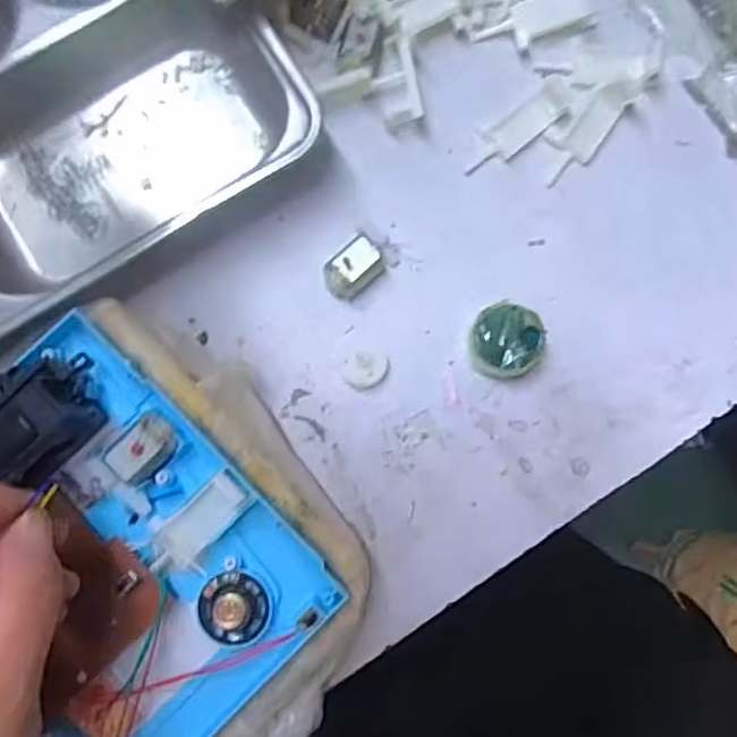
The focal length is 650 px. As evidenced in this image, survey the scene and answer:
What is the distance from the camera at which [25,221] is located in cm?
31.0

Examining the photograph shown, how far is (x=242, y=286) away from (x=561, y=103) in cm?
18.0

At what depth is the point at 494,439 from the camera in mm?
306

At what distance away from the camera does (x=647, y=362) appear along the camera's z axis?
30.8cm

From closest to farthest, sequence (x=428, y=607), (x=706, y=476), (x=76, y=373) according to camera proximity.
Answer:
(x=76, y=373), (x=428, y=607), (x=706, y=476)

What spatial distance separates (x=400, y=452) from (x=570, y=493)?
0.264ft

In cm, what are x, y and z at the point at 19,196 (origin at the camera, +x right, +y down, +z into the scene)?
(-16.6, -8.2, 31.1)

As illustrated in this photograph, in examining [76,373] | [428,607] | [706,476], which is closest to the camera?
[76,373]

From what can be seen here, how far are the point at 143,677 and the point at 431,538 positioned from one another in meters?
0.13

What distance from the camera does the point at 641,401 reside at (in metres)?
0.31

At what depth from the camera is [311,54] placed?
317 mm

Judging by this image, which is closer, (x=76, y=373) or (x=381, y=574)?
(x=76, y=373)

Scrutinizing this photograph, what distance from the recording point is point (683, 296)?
311mm

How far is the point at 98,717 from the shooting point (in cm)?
26.1

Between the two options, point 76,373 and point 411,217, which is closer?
point 76,373

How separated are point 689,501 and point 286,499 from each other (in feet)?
2.94

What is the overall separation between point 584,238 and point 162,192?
20.5 centimetres

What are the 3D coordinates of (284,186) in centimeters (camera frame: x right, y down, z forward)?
(-4.1, -8.9, 31.8)

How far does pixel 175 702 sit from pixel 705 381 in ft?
0.90

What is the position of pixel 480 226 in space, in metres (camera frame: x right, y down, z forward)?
(0.054, -0.069, 0.318)

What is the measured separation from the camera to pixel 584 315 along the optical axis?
311mm

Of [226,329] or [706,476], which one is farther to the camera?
[706,476]

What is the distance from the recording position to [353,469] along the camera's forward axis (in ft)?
1.01
